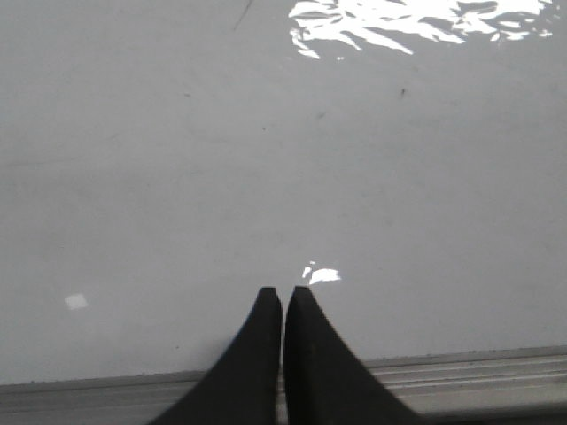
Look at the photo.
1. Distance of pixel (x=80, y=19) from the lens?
approx. 6.2 inches
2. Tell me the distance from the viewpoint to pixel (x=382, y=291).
approx. 5.7 inches
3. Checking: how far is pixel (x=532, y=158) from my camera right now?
approx. 5.9 inches
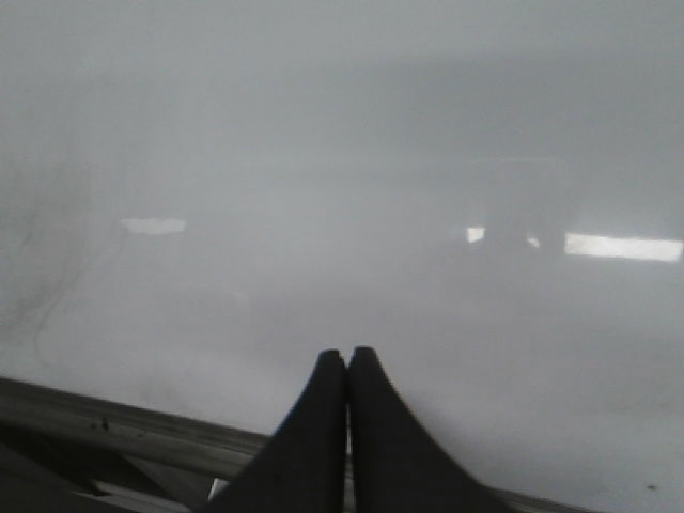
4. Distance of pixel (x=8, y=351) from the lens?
approx. 9.3 inches
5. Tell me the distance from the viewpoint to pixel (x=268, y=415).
approx. 7.9 inches
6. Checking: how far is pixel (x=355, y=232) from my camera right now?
approx. 7.3 inches
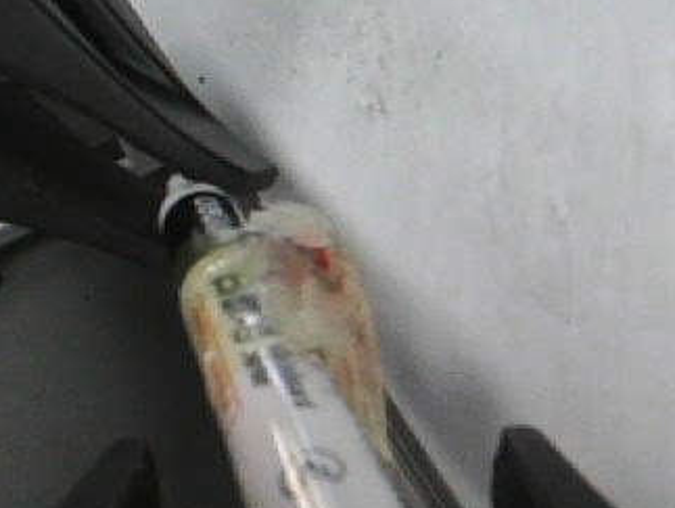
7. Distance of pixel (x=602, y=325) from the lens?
approx. 9.2 inches
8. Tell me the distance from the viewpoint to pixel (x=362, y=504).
approx. 3.9 inches
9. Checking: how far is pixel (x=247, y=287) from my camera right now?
approx. 5.6 inches
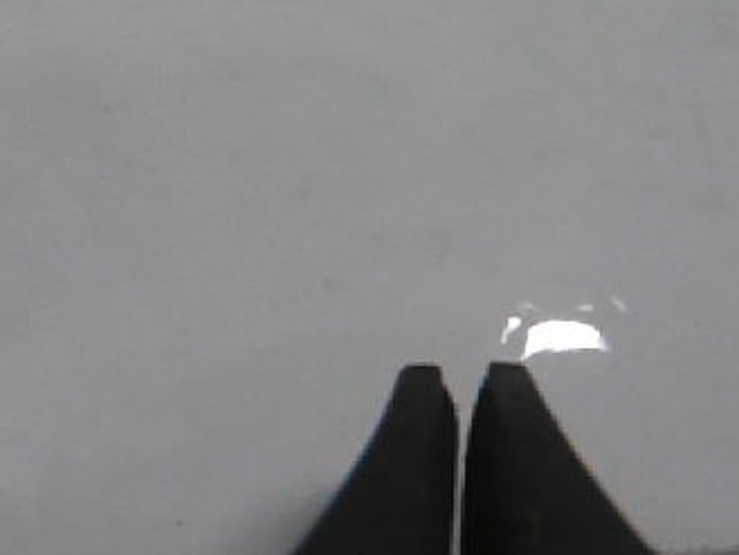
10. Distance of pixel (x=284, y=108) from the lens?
approx. 5.8 inches
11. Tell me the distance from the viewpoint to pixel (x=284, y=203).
approx. 5.8 inches
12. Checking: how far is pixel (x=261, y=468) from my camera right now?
approx. 5.9 inches
